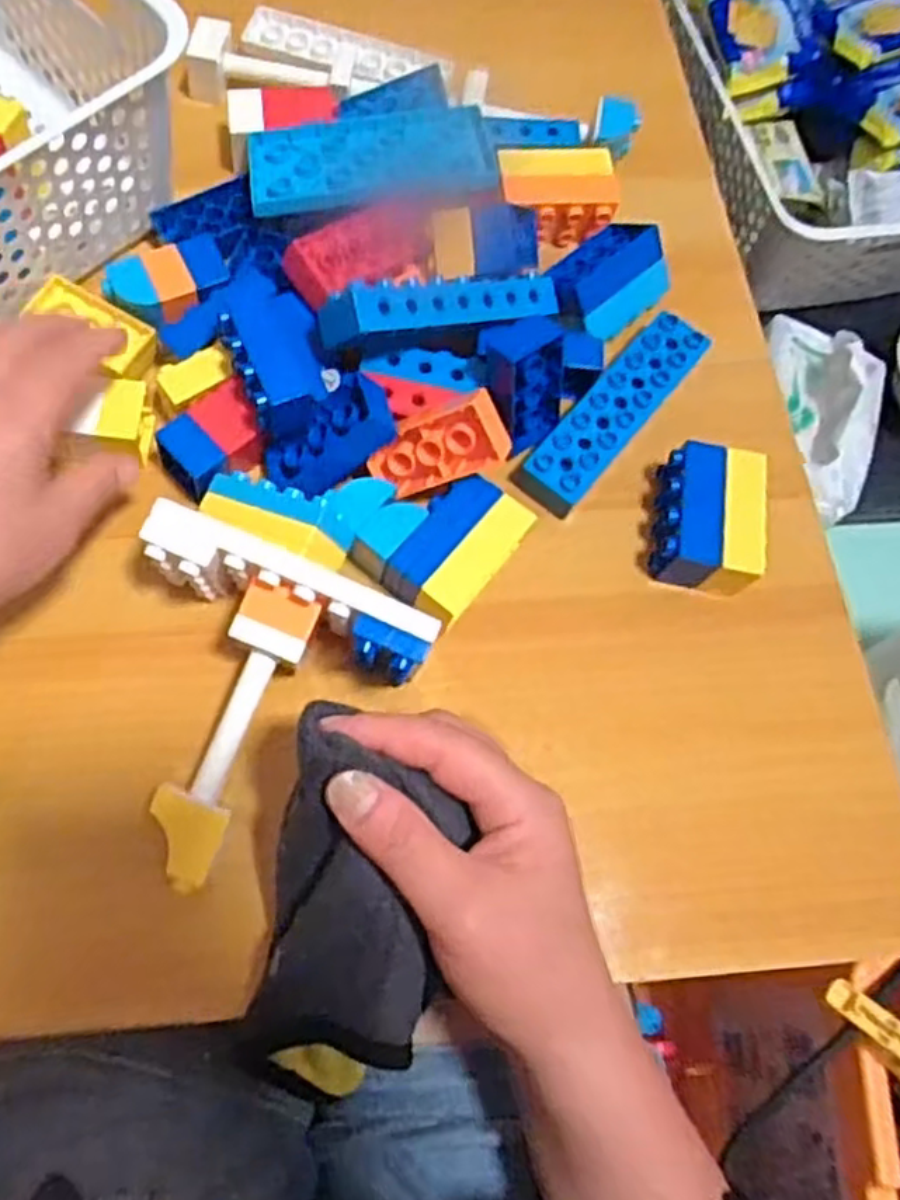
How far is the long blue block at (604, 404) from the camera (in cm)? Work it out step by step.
Edges: (687, 322), (534, 500)
Real size ≈ 11.9 cm
Apparent size = √((687 − 534)² + (500 − 322)²) = 235 px
Focal length ≈ 910 px
Distance from the camera = focal length × real size / apparent size = 910 × 11.9 / 235 = 46.1 cm
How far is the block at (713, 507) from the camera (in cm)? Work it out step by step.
Edges: (698, 441), (698, 588)
Real size ≈ 7.1 cm
Apparent size = 588 − 441 = 147 px
Distance from the camera = focal length × real size / apparent size = 910 × 7.1 / 147 = 44.0 cm
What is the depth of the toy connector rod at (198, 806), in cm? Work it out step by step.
Edges: (290, 584), (165, 873)
Real size ≈ 13.1 cm
Apparent size = √((290 − 165)² + (873 − 584)²) = 315 px
Distance from the camera = focal length × real size / apparent size = 910 × 13.1 / 315 = 37.8 cm
